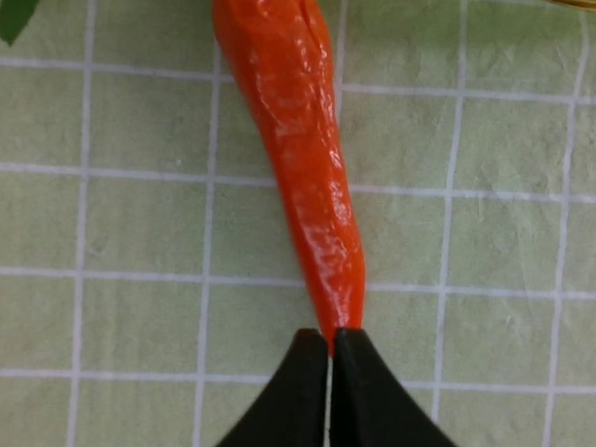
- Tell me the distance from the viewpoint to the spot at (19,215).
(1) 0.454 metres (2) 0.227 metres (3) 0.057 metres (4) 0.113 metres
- (2)
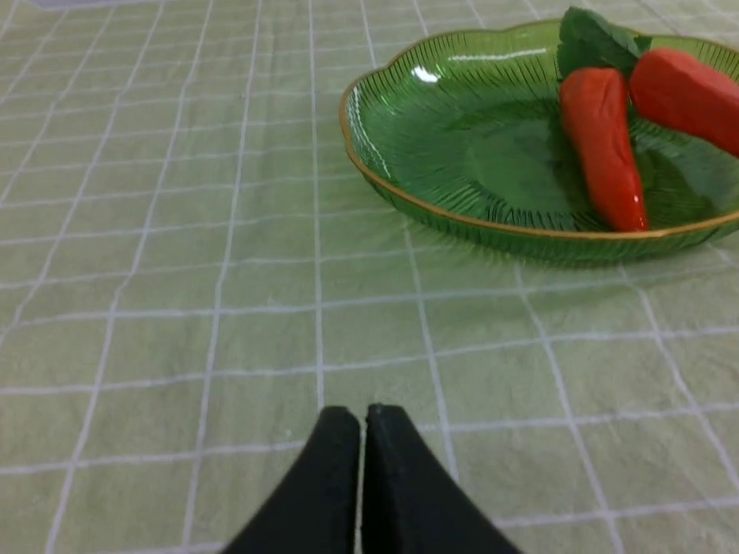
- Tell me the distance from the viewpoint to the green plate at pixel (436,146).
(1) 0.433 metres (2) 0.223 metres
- (1)
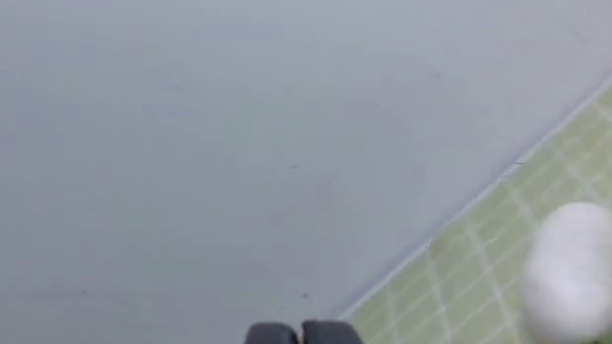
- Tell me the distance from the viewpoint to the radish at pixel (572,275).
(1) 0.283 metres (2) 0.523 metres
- (2)
